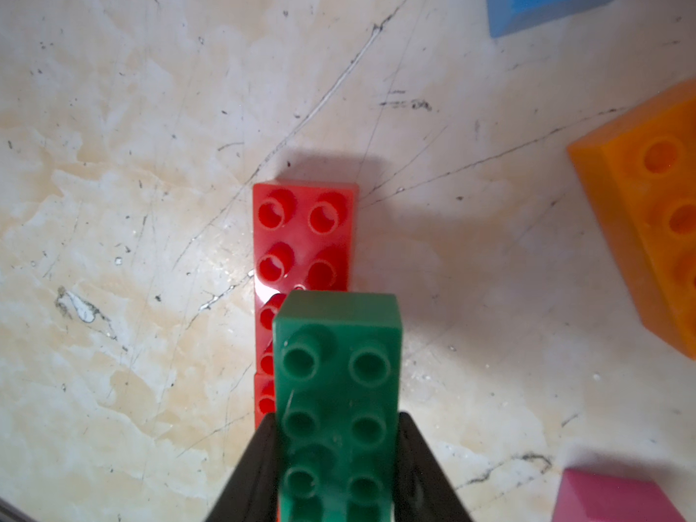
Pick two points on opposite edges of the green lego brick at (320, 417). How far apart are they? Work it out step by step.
Real span ~ 3.0 cm
Edges: (278, 416), (397, 421)
Span in pixels = sqrt((397 - 278)**2 + (421 - 416)**2) = 119 px
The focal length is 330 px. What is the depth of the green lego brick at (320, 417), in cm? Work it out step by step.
Distance = focal length * real span / span in pixels = 330 * 3.0 / 119 = 8.3 cm
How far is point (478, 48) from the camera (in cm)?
10.2
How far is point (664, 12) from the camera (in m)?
0.092
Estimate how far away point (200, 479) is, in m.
0.167
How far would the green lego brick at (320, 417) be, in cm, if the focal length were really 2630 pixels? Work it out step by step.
Distance = focal length * real span / span in pixels = 2630 * 3.0 / 119 = 66.3 cm
